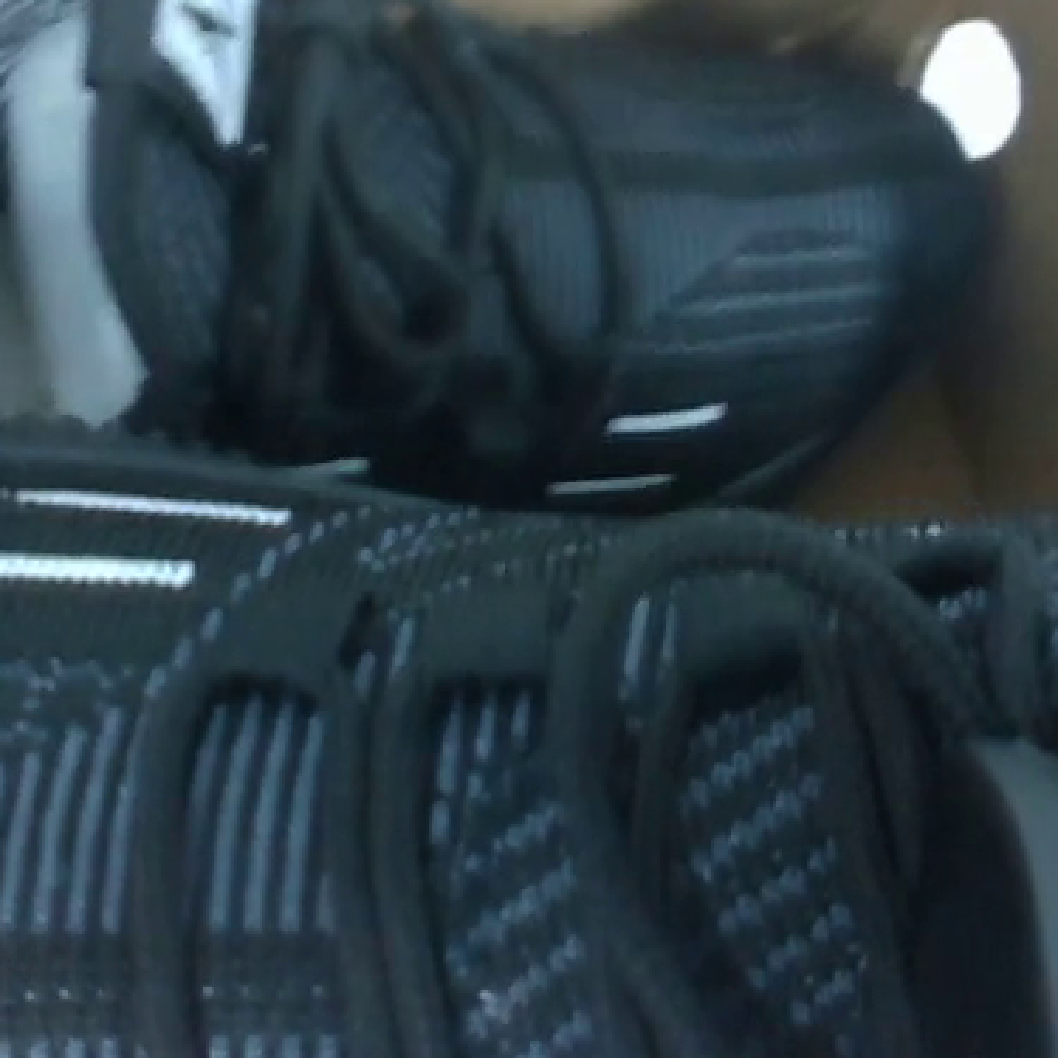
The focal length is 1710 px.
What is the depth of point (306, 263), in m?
0.22
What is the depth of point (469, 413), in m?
0.24
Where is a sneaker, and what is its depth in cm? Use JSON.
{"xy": [362, 229], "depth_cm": 22.4}
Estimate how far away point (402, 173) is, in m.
0.23
